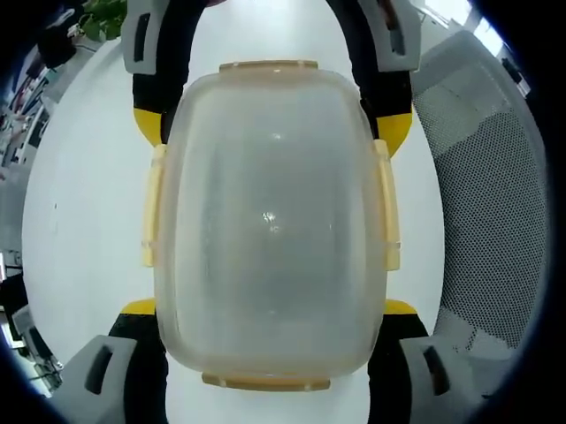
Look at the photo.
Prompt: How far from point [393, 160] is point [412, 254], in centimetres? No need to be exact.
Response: 9 cm

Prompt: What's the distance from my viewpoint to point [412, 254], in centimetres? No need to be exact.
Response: 14 cm

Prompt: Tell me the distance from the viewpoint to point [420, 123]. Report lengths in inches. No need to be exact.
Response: 6 in

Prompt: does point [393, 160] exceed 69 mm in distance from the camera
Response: yes

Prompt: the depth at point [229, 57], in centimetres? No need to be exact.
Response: 18 cm

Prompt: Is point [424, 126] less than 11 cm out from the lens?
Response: no

